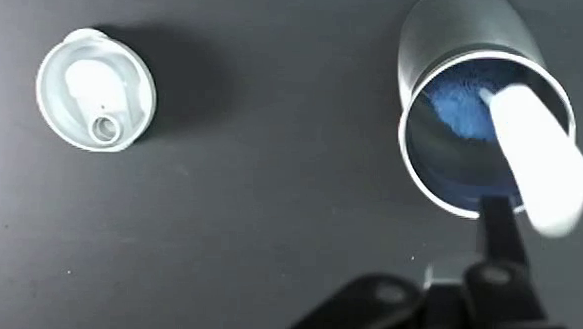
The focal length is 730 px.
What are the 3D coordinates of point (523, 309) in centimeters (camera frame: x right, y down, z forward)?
(3.7, 2.3, 11.2)

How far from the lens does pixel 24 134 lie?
64.7 centimetres

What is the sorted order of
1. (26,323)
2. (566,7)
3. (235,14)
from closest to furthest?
(566,7)
(235,14)
(26,323)

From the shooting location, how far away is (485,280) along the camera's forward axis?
0.122 meters

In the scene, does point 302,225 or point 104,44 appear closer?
point 104,44

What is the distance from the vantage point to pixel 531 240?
608 millimetres

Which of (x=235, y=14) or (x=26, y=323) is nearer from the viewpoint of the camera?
(x=235, y=14)

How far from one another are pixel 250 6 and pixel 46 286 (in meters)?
0.314

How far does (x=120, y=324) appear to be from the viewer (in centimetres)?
70.1

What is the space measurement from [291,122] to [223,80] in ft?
0.207

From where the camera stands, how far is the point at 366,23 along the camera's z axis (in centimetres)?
56.8

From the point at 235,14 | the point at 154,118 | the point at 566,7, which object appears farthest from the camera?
the point at 154,118

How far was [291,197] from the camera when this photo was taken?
24.83 inches

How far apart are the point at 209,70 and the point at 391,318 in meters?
0.505

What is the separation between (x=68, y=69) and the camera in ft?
1.990

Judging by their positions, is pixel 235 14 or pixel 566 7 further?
pixel 235 14

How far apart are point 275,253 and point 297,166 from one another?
0.277ft

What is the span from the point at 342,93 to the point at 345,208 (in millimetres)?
101

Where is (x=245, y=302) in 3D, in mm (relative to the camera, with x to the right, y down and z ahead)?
(-39, 123, 673)

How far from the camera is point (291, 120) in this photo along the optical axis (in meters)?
0.606

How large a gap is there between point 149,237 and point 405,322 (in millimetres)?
566

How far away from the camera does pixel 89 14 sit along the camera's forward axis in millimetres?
603

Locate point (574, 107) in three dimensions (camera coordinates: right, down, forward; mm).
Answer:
(227, -46, 562)
